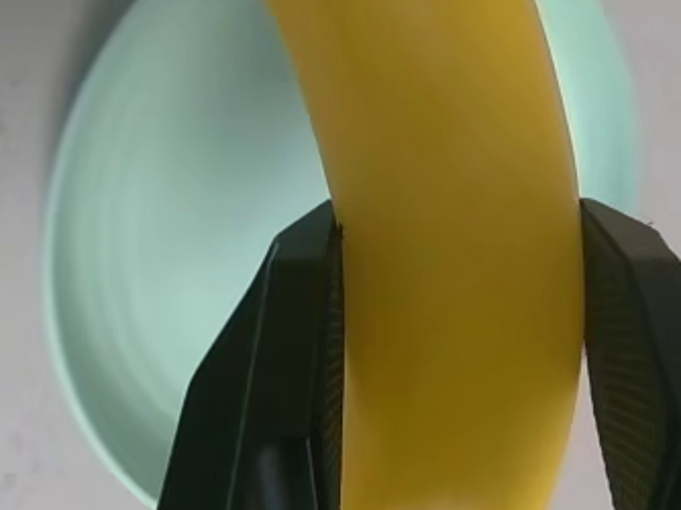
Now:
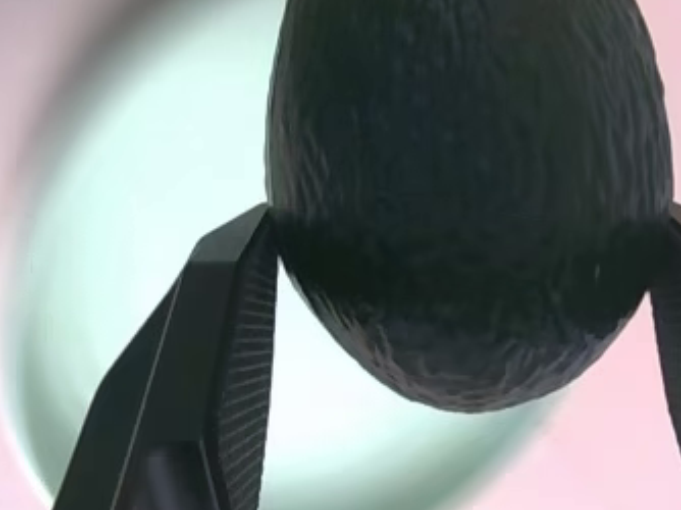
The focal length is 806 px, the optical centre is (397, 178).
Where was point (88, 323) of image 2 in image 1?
[144, 275]
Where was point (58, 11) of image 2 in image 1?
out of view
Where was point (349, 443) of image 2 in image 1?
hidden
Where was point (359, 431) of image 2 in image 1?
hidden
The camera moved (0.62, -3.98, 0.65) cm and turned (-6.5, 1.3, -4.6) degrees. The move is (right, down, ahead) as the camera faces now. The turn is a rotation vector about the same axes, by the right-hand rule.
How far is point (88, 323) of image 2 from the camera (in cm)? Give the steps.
In image 1: (144, 275)
Lens distortion: small
With the camera's turn undone = (144, 275) rotated by (6.5, -1.3, 4.6) degrees = (122, 162)
Shift in y = 162 - 323 = -161 px
Pixels from centre = 162 - 178 = -16 px
Depth = (focal length * move down - pixels from centre * move ahead) / shift = (806 * (-3.98) - (-16) * 0.65) / (-161) = (-3207.88 - (-10.4)) / (-161) = -3197.48 / (-161) = 19.9 cm
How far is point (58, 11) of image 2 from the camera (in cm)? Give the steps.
In image 1: out of view, so can't triangulate
Depth by eye: about 17.0 cm
